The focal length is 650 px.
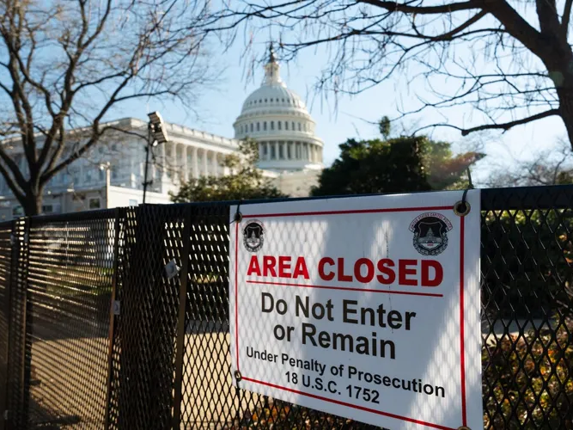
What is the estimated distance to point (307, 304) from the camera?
2.27 m

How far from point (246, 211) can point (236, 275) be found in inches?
10.1

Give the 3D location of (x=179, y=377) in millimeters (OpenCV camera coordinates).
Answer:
(-475, 717, 2877)

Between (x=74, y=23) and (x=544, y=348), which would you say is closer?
(x=544, y=348)

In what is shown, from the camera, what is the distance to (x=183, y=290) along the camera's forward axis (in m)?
2.86

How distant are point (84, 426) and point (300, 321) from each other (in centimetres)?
219

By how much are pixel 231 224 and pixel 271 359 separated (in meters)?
0.56

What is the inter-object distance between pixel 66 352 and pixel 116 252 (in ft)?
4.09

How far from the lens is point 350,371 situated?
7.01 ft

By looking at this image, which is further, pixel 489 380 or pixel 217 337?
pixel 217 337

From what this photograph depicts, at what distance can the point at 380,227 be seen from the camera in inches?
80.1

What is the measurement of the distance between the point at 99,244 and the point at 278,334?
5.70 feet

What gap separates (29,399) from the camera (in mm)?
4863

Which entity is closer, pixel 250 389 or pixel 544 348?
pixel 544 348

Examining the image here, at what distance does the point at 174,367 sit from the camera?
295cm

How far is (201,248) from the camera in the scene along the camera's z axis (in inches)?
112

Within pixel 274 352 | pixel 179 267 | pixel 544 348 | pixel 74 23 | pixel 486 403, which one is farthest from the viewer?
pixel 74 23

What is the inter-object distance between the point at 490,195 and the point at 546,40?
3.37 m

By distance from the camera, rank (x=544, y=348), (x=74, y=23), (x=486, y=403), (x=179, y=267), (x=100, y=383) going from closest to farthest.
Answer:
(x=544, y=348)
(x=486, y=403)
(x=179, y=267)
(x=100, y=383)
(x=74, y=23)

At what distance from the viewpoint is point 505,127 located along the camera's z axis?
516cm

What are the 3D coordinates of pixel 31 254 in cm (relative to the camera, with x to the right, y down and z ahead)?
(-193, 30, 495)

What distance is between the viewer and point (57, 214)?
14.4ft

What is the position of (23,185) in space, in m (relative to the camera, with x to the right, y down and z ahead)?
(-7.48, -0.84, 18.62)
